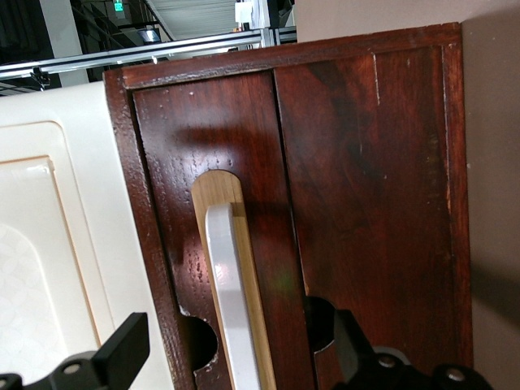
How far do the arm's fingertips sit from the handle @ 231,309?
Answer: roughly 0.008 m
